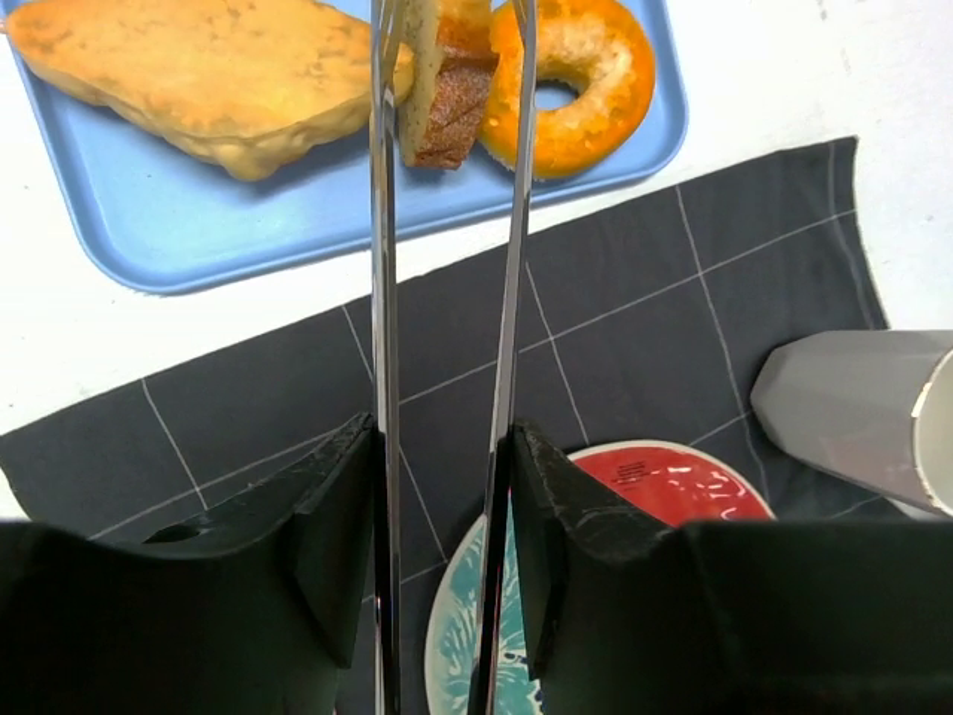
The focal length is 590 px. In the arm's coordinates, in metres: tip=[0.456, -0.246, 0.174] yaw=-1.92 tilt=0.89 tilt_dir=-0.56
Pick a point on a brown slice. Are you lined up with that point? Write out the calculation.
Brown slice: pixel (447, 112)
Going straight down, the gripper lands at: (387, 393)
Error right in the image ~ 0.019 m
Error up in the image ~ 0.114 m
Image right, in the arm's axes = (cos(yaw), sin(yaw)) = (cos(-1.92), sin(-1.92)) = (-0.342, -0.940)
Image up, in the arm's axes = (-sin(yaw), cos(yaw)) = (0.940, -0.342)
Move = error right * image right + error up * image up = 0.019 * (-0.342, -0.940) + 0.114 * (0.940, -0.342) = (0.101, -0.057) m
New position = tip + move = (0.456, -0.246) + (0.101, -0.057) = (0.557, -0.303) m
Length of the move = sqrt(0.101**2 + (-0.057)**2) = 0.116 m
Lined up (within 0.02 m)? 0.116 >= 0.02, so no
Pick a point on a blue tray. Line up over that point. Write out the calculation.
Blue tray: pixel (164, 224)
Going straight down, the gripper lands at: (387, 393)
Error right in the image ~ -0.101 m
Error up in the image ~ 0.079 m
Image right, in the arm's axes = (cos(yaw), sin(yaw)) = (cos(-1.92), sin(-1.92)) = (-0.342, -0.940)
Image up, in the arm's axes = (-sin(yaw), cos(yaw)) = (0.940, -0.342)
Move = error right * image right + error up * image up = -0.101 * (-0.342, -0.940) + 0.079 * (0.940, -0.342) = (0.109, 0.068) m
New position = tip + move = (0.456, -0.246) + (0.109, 0.068) = (0.565, -0.178) m
Length of the move = sqrt(0.109**2 + 0.068**2) = 0.128 m
Already lined up (within 0.02 m)? 0.128 >= 0.02, so no
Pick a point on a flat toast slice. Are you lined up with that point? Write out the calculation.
Flat toast slice: pixel (209, 67)
Going straight down, the gripper lands at: (387, 393)
Error right in the image ~ -0.073 m
Error up in the image ~ 0.130 m
Image right, in the arm's axes = (cos(yaw), sin(yaw)) = (cos(-1.92), sin(-1.92)) = (-0.342, -0.940)
Image up, in the arm's axes = (-sin(yaw), cos(yaw)) = (0.940, -0.342)
Move = error right * image right + error up * image up = -0.073 * (-0.342, -0.940) + 0.130 * (0.940, -0.342) = (0.147, 0.024) m
New position = tip + move = (0.456, -0.246) + (0.147, 0.024) = (0.603, -0.222) m
Length of the move = sqrt(0.147**2 + 0.024**2) = 0.149 m
Lined up (within 0.02 m)? 0.149 >= 0.02, so no
